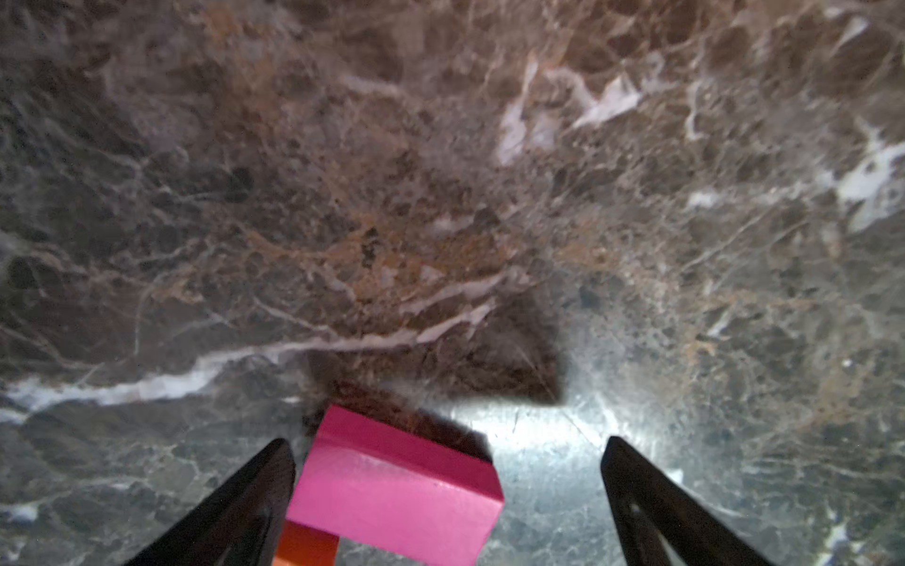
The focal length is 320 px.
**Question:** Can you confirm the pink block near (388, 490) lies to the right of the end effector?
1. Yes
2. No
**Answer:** 2

